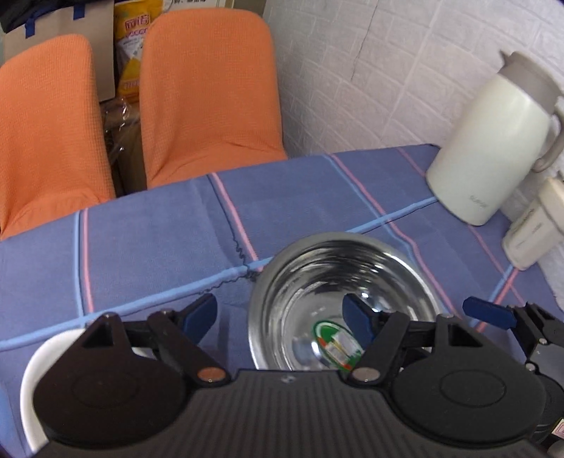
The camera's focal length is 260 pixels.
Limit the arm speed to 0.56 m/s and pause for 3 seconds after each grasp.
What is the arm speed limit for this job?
The arm speed limit is 0.56 m/s.
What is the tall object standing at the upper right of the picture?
It is a cream-coloured jug with a handle and a dark top, like a thermal flask.
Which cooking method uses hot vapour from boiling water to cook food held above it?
Steaming
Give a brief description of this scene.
A table with a blue striped covering stands near a white wall, with two orange chair backs behind it. A shiny round container sits near the middle, pale jugs stand to the right, and dark gripper parts show along the bottom edge.
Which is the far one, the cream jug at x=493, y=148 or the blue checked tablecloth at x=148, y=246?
the cream jug
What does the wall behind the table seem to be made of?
It seems to be made of white-painted bricks or blocks.
